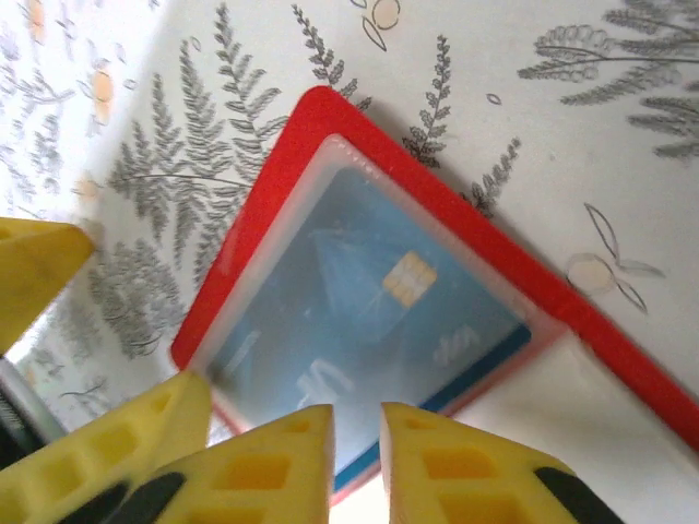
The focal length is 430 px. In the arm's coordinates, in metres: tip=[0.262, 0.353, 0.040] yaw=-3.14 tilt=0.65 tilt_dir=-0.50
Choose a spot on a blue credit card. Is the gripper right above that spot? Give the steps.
Blue credit card: pixel (367, 316)
Where the gripper would land: (387, 400)
Error right in the picture ≈ -0.005 m
Error up in the picture ≈ 0.021 m
Picture right, in the arm's axes = (cos(yaw), sin(yaw)) = (cos(-3.14), sin(-3.14)) = (-1.000, -0.002)
Picture up, in the arm's axes = (-sin(yaw), cos(yaw)) = (0.002, -1.000)
Move = error right × picture right + error up × picture up = -0.005 × (-1.000, -0.002) + 0.021 × (0.002, -1.000) = (0.005, -0.021) m
Target = tip + move = (0.262, 0.353) + (0.005, -0.021) = (0.267, 0.332) m
Length of the move = √(0.005² + (-0.021)²) = 0.022 m
Lined up (within 0.02 m)? 0.022 ≥ 0.02, so no
